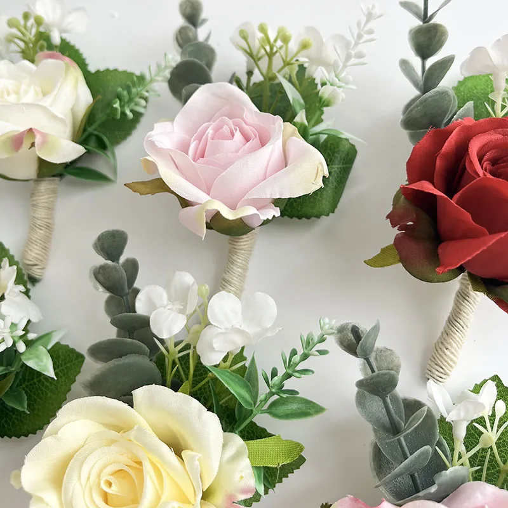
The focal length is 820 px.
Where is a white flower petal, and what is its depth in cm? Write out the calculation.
Location: (182, 425)
Opposite edges: (143, 387), (219, 461)
Span in the image = √((219 - 143)² + (461 - 387)²) = 106 px
True span ≈ 3.2 cm
Distance from the camera = focal length · true span / span in the image = 820 · 3.2 / 106 = 24.8 cm
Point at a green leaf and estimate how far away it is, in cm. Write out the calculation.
Location: (332, 184)
Opposite edges: (303, 218), (350, 142)
Span in the image = √((350 - 303)² + (218 - 142)²) = 89 px
True span ≈ 3.4 cm
Distance from the camera = focal length · true span / span in the image = 820 · 3.4 / 89 = 31.3 cm
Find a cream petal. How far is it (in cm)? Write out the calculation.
Location: (98, 414)
Opposite edges: (56, 414), (139, 414)
Span in the image = 139 - 56 = 83 px
True span ≈ 2.6 cm
Distance from the camera = focal length · true span / span in the image = 820 · 2.6 / 83 = 25.7 cm
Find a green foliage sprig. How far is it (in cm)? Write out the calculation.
Location: (397, 425)
Opposite edges: (349, 322), (433, 500)
Span in the image = √((433 - 349)² + (500 - 322)²) = 197 px
True span ≈ 6.2 cm
Distance from the camera = focal length · true span / span in the image = 820 · 6.2 / 197 = 25.8 cm
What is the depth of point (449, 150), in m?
0.265
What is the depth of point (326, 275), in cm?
31.4
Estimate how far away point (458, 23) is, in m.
0.337
